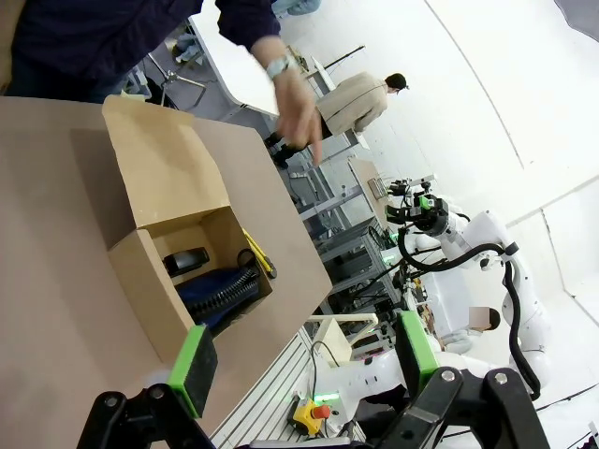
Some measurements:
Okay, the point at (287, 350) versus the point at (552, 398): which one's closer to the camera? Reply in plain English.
The closer one is the point at (287, 350).
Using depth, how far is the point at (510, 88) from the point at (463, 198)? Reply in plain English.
My estimate is 1.51 m.
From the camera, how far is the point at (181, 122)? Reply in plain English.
About 0.58 m from the camera.
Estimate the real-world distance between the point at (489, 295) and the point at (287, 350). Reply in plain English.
Looks like 3.34 m.
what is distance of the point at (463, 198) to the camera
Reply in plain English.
Estimated at 3.75 m.
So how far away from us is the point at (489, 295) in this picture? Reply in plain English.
I'd estimate 3.43 m.
